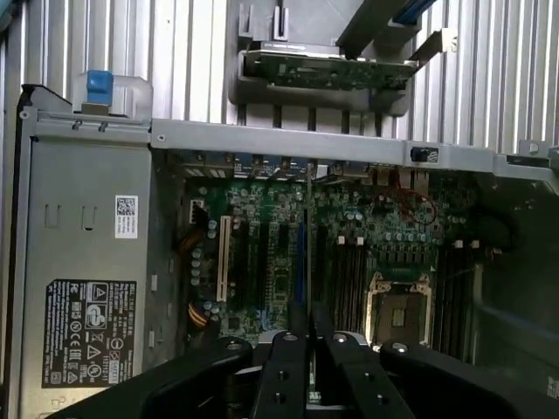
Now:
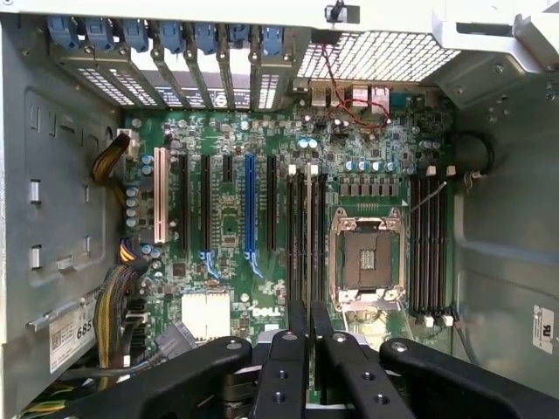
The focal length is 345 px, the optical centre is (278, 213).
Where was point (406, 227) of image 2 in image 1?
[433, 290]
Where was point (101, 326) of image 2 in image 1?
hidden
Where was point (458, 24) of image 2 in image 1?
[508, 156]
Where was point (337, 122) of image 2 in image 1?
[381, 198]
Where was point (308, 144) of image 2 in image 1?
[355, 216]
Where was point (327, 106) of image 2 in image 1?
[374, 185]
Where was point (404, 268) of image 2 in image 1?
[429, 326]
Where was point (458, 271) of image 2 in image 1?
[474, 330]
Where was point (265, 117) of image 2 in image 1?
[317, 189]
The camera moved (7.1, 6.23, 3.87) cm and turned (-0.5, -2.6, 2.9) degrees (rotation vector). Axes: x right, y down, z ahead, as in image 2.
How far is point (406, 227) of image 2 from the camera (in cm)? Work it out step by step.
Match in image 1: (433, 290)
Lens distortion: small
Without the rotation = (433, 290) rotated by (0.5, 2.6, -2.9) degrees = (456, 280)
Shift in y = 280 - 227 = 53 px
Pixels from centre = 280 - 213 = 67 px
Depth = (focal length * move down - pixels from centre * move ahead) / shift = (345 * 6.23 - 67 * 3.87) / 53 = (2149.35 - 259.29) / 53 = 1890.06 / 53 = 35.7 cm
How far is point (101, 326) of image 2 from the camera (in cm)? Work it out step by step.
Match in image 1: hidden, so can't triangulate
Depth ~ 24.6 cm
